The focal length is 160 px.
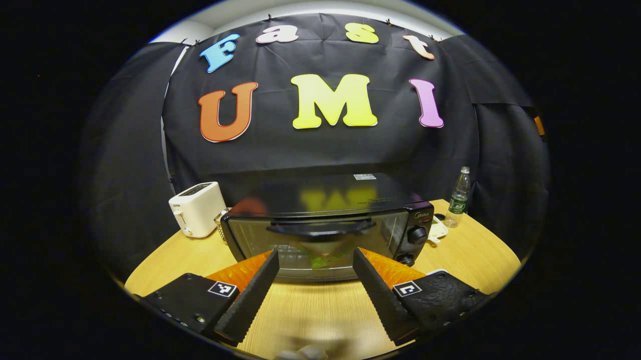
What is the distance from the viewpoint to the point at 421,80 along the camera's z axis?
0.48m

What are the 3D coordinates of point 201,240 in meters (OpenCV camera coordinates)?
(-0.359, 0.197, 0.361)

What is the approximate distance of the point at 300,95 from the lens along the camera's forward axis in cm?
52.9

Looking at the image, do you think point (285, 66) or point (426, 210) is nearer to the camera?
point (426, 210)

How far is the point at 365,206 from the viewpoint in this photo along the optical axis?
0.20 meters

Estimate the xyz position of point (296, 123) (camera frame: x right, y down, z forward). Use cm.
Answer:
(-8.2, -25.3, 54.6)

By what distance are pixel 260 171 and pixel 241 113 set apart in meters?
0.28

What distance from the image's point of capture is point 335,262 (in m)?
0.22

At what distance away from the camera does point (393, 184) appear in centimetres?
28.0

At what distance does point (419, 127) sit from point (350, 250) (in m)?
0.64

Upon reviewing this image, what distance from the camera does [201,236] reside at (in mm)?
362

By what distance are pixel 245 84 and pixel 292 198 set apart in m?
0.62

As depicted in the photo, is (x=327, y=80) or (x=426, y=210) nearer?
(x=426, y=210)

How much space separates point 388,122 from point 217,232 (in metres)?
0.77

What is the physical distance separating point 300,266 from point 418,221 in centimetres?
19.9

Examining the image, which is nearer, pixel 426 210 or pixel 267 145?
pixel 426 210

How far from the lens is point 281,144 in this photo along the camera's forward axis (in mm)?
556

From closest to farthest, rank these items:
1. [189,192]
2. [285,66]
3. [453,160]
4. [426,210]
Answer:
[426,210]
[189,192]
[285,66]
[453,160]

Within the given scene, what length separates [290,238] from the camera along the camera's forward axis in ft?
0.64

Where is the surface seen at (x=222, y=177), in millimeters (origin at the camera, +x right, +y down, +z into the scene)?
(-393, -27, 568)

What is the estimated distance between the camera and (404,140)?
564 millimetres

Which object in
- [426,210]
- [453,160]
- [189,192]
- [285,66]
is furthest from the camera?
[453,160]

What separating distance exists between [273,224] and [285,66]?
70.6cm
